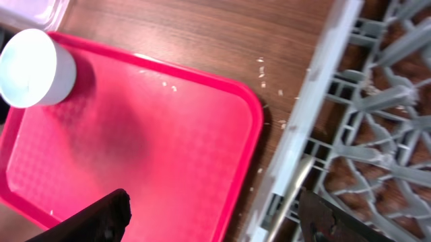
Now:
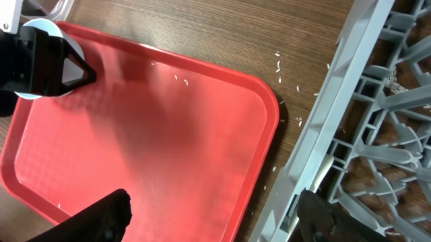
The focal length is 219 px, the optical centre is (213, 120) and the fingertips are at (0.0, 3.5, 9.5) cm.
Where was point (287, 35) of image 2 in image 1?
[269, 42]
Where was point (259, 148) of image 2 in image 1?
[245, 151]
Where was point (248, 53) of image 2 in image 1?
[233, 59]
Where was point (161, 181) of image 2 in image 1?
[152, 185]
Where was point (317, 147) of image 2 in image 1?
[294, 149]
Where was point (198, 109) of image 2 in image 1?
[186, 114]
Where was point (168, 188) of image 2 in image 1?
[157, 192]
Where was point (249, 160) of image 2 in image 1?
[236, 163]
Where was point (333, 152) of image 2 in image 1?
[315, 153]
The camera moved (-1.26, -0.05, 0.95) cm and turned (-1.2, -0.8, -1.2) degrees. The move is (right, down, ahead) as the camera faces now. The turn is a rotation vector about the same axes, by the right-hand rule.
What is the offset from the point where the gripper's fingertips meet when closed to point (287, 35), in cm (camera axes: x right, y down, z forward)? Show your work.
In image 1: (269, 42)
Lens distortion: small
Without the rotation = (269, 42) rotated by (1.2, 0.8, 1.2) degrees = (274, 38)
Parallax in x = 274 − 287 = -13 px
Pixels from centre = 274 − 213 = 61 px
Depth = (focal length × move right − pixels from centre × move ahead) / parallax = (219 × (-1.26) − 61 × 0.95) / (-13) = (-275.94 − 57.95) / (-13) = -333.89 / (-13) = 25.7 cm
Right of the camera = (x − centre x) × depth / focal length = (287 − 213) × 25.7 / 219 = 8.7 cm
Down from the camera = (y − centre y) × depth / focal length = (35 − 120) × 25.7 / 219 = -10.0 cm
From the fingertips = (right, down, depth) − fingertips = (8.7, -10.0, 25.7) − (0.0, 3.5, 9.5) = (8.7, -13.5, 16.2) cm
Between the fingers? no
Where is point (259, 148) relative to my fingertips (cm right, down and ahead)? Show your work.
In image 1: (245, 151)
Lens distortion: small
Without the rotation = (245, 151) rotated by (1.2, 0.8, 1.2) degrees = (247, 147)
Parallax in x = 247 − 259 = -12 px
Pixels from centre = 247 − 213 = 34 px
Depth = (focal length × move right − pixels from centre × move ahead) / parallax = (219 × (-1.26) − 34 × 0.95) / (-12) = (-275.94 − 32.3) / (-12) = -308.24 / (-12) = 25.7 cm
Right of the camera = (x − centre x) × depth / focal length = (259 − 213) × 25.7 / 219 = 5.4 cm
Down from the camera = (y − centre y) × depth / focal length = (148 − 120) × 25.7 / 219 = 3.3 cm
From the fingertips = (right, down, depth) − fingertips = (5.4, 3.3, 25.7) − (0.0, 3.5, 9.5) = (5.4, -0.2, 16.2) cm
Between the fingers? no
